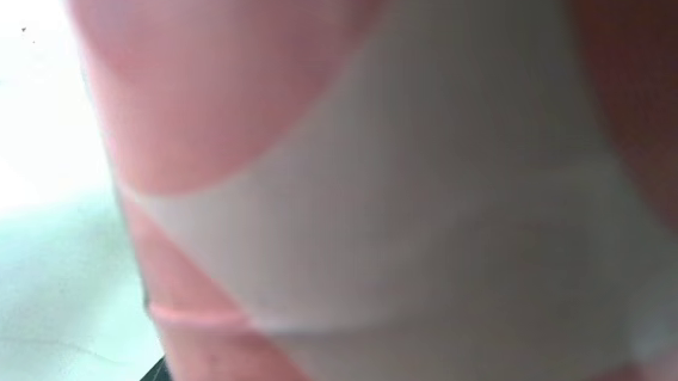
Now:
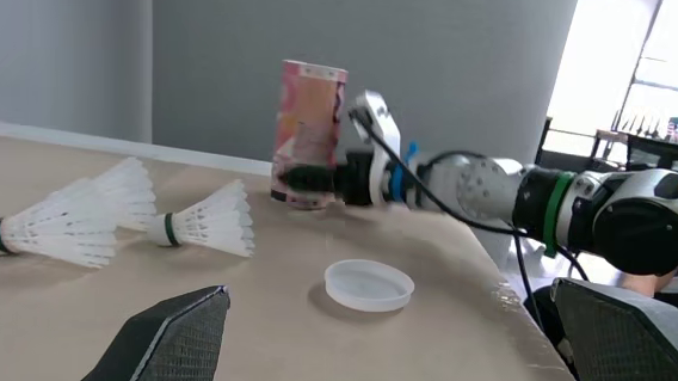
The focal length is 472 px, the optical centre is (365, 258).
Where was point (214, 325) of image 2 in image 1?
on the gripper
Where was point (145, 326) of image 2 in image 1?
on the gripper
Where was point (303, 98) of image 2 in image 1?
out of view
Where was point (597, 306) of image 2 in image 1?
on the gripper
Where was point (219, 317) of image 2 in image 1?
on the gripper
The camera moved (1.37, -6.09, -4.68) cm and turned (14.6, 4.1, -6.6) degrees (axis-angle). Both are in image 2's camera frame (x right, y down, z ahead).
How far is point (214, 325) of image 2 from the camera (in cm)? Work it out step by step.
In image 1: it moves with the camera, so can't triangulate
Depth by eye ≈ 9.3 cm
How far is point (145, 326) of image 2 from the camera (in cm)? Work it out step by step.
In image 1: it moves with the camera, so can't triangulate
Depth by eye ≈ 7.4 cm
